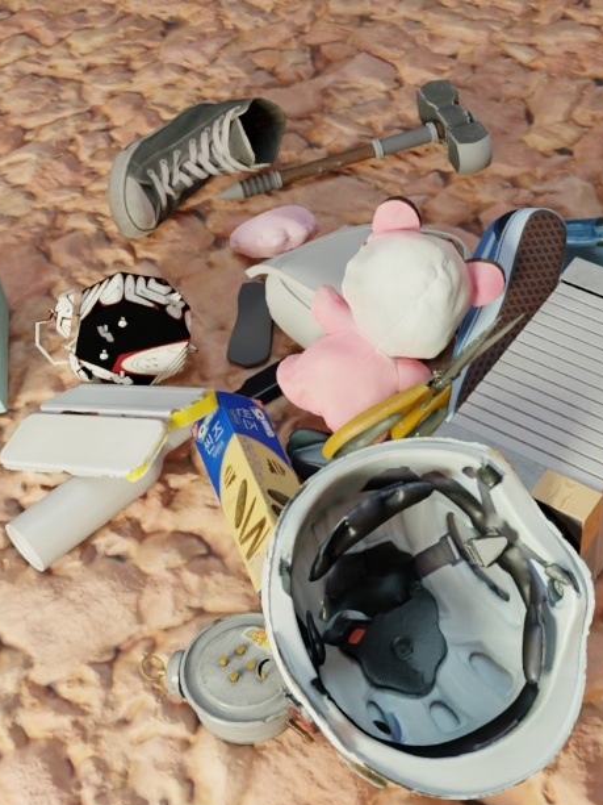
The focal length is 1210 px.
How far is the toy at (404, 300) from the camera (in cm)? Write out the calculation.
Edges: (449, 238), (313, 415)
Physical size across the line of sight ≈ 20.3 cm
Apparent size = √((449 - 313)² + (415 - 238)²) = 223 px
Distance = focal length · physical size / apparent size = 1210 · 20.3 / 223 = 110.1 cm
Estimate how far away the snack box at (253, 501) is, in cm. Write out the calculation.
Edges: (211, 393), (255, 588)
Physical size across the line of sight ≈ 17.8 cm
Apparent size = √((255 - 211)² + (588 - 393)²) = 200 px
Distance = focal length · physical size / apparent size = 1210 · 17.8 / 200 = 107.7 cm
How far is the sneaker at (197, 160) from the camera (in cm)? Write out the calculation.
Edges: (109, 206), (281, 109)
Physical size across the line of sight ≈ 22.2 cm
Apparent size = √((281 - 109)² + (206 - 109)²) = 197 px
Distance = focal length · physical size / apparent size = 1210 · 22.2 / 197 = 136.4 cm
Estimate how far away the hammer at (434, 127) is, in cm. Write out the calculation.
Edges: (224, 190), (492, 160)
Physical size across the line of sight ≈ 31.7 cm
Apparent size = √((492 - 224)² + (190 - 160)²) = 270 px
Distance = focal length · physical size / apparent size = 1210 · 31.7 / 270 = 142.1 cm
